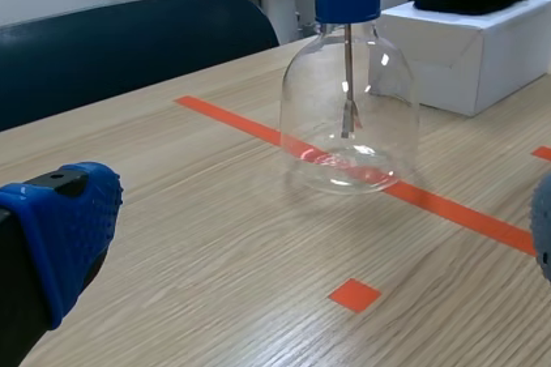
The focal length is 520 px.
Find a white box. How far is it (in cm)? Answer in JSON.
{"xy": [470, 60], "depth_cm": 42.2}
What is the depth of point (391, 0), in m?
2.510
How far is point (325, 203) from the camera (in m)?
0.338
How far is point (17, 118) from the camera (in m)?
0.518
